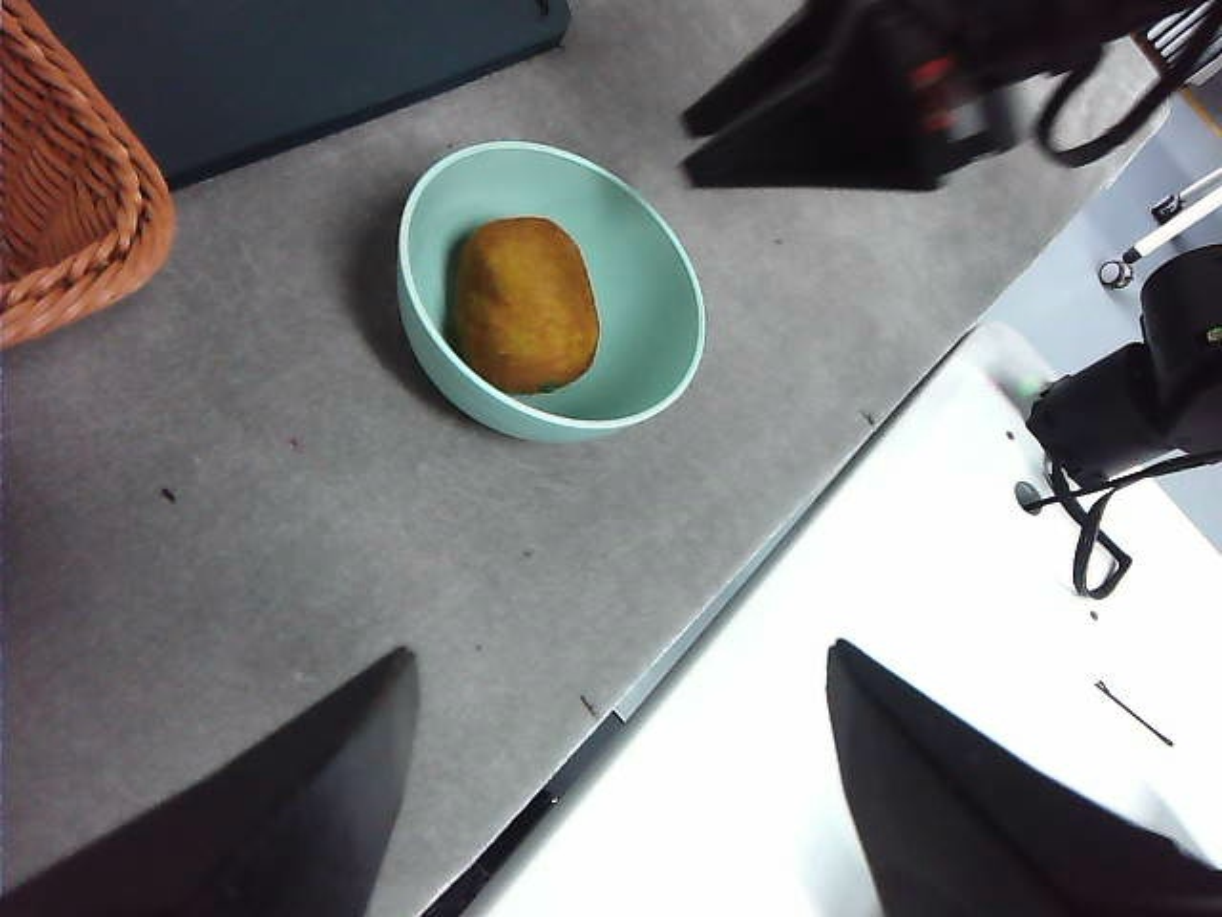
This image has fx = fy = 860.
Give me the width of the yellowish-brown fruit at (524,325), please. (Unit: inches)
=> 2.1 inches
